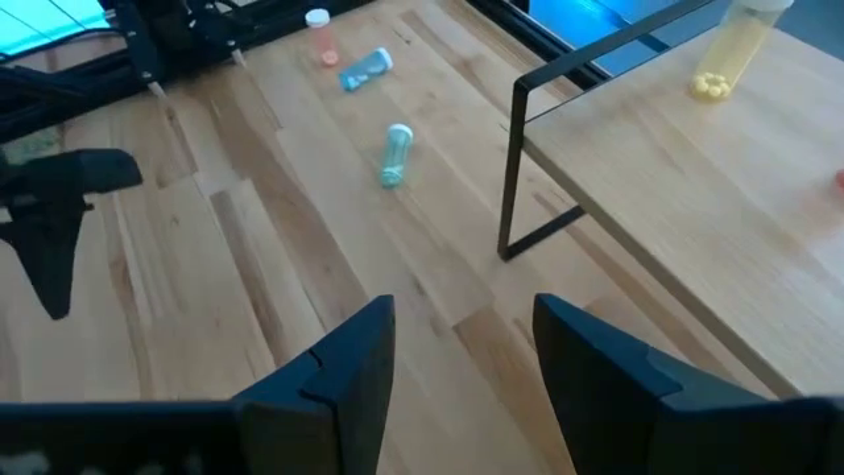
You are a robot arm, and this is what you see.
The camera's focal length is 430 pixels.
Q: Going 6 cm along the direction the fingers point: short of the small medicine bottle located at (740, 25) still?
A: yes
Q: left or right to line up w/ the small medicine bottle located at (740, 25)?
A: right
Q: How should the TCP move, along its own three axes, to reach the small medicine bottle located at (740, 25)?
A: right: 14.8 cm; up: 8.1 cm; forward: 14.7 cm
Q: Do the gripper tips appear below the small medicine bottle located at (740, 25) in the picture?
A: yes
